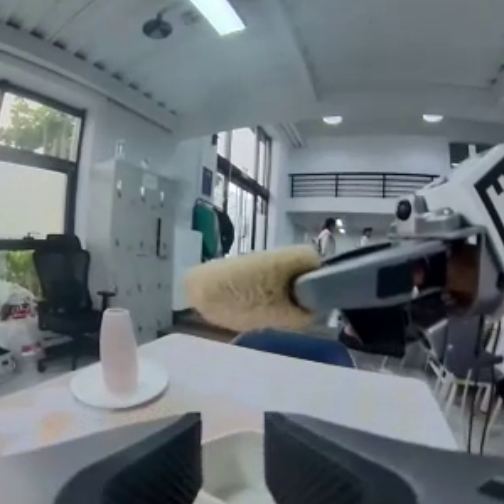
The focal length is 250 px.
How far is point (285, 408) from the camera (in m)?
0.350
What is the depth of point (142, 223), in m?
2.369
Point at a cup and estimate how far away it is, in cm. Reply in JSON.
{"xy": [115, 332], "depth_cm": 36.1}
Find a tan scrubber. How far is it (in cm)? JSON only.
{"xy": [240, 294], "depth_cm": 16.9}
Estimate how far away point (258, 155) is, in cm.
454.9
